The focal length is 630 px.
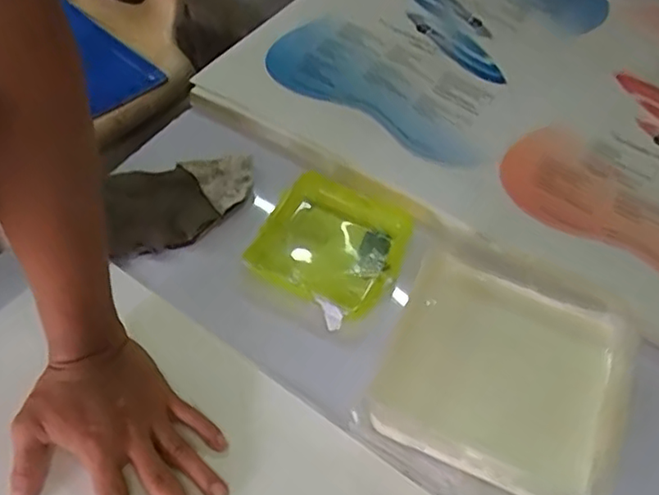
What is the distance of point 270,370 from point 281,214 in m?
0.16

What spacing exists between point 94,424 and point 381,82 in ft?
1.53

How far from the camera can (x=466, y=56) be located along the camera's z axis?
746 millimetres

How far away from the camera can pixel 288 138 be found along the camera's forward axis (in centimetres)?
66.7

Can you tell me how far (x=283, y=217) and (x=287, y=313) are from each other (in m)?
0.10

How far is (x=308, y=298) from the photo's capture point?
0.57m

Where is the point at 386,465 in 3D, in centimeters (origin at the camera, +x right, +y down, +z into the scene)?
(4.5, 17.0, 49.0)

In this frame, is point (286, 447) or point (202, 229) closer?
point (286, 447)

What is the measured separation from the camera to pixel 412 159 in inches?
25.60

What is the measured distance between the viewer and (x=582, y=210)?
25.21 inches

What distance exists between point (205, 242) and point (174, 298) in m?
0.07

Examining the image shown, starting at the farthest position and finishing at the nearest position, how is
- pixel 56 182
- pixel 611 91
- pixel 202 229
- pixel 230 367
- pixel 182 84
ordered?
pixel 182 84 > pixel 611 91 > pixel 202 229 > pixel 230 367 > pixel 56 182

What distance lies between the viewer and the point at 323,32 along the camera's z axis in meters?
0.77

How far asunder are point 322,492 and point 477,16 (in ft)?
1.92

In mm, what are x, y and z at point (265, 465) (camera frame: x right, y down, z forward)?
(-50, 170, 490)

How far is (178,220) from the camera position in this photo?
0.60 m

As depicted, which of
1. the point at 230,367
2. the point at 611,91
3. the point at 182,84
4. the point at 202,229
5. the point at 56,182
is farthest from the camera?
the point at 182,84

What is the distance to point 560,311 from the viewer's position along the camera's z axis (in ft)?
1.81

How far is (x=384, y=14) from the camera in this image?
773 mm

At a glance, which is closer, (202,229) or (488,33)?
(202,229)

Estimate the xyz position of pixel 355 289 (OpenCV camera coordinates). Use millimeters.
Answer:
(24, 39, 585)

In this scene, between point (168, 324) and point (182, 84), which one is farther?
point (182, 84)

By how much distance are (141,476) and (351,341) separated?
0.20 m
